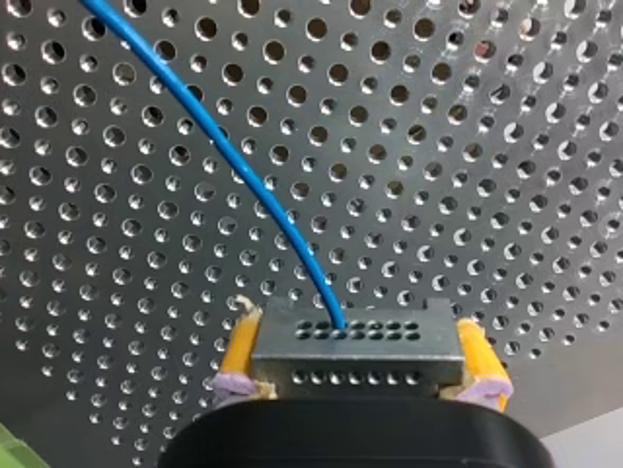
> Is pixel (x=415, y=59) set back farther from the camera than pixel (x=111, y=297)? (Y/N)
N
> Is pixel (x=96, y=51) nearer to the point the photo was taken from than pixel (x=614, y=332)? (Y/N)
Y
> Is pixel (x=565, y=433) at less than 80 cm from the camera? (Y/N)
Y
